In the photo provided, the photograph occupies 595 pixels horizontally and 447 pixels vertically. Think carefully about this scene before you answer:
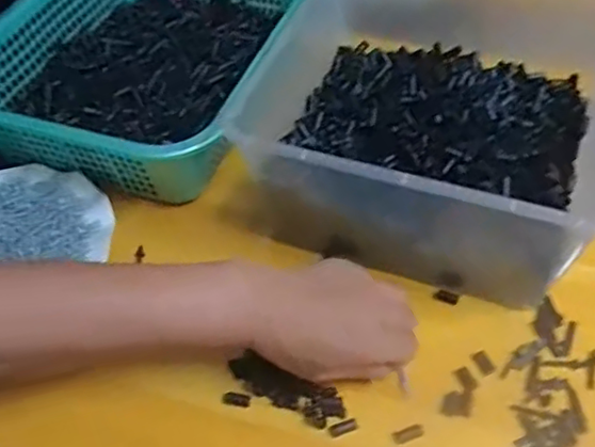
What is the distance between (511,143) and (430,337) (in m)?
0.202

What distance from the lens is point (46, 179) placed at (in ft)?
2.109

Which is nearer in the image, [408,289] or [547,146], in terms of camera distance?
[408,289]

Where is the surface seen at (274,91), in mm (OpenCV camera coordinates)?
(-20, -118, 602)

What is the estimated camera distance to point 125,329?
17.21 inches

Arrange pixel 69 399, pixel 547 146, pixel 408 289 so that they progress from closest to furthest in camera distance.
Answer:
pixel 69 399
pixel 408 289
pixel 547 146

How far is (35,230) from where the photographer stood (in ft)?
2.009

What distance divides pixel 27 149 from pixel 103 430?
0.293 meters

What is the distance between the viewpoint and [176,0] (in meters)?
0.848

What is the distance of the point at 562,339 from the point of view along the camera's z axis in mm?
552

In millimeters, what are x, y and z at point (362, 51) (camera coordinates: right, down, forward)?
(68, -180, 711)

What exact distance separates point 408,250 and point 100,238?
0.278m

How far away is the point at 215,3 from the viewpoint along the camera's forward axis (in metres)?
0.854

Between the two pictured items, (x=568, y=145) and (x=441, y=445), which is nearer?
(x=441, y=445)

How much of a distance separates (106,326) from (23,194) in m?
0.258

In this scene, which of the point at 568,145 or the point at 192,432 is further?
the point at 568,145

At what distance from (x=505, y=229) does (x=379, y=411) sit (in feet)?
0.592

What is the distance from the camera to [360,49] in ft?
2.353

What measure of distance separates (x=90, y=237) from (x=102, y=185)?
0.202 ft

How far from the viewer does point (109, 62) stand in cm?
72.4

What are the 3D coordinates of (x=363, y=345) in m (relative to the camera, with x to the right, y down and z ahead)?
(0.045, 0.083, 0.460)

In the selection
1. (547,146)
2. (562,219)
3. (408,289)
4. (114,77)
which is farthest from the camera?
(114,77)

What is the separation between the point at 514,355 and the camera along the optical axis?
544 millimetres
